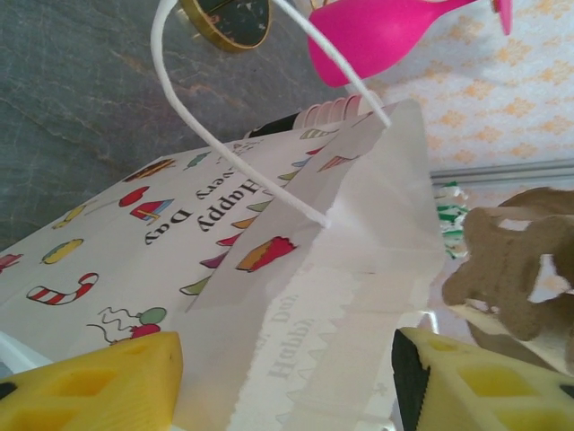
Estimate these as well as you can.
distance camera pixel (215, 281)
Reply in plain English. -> I'd estimate 13.2 cm.
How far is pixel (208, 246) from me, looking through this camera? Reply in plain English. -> 15.6 cm, roughly.
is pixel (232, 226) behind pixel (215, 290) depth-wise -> yes
